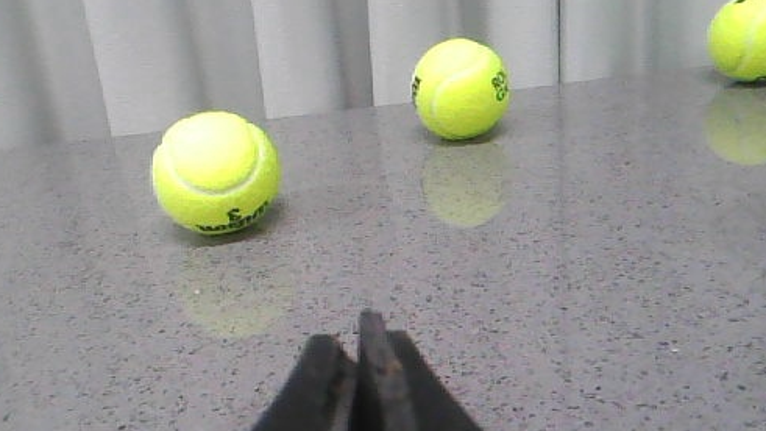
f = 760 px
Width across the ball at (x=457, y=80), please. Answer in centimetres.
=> Approximately 6.5 centimetres.
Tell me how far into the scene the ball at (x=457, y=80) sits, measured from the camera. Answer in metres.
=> I'd estimate 0.519 metres.
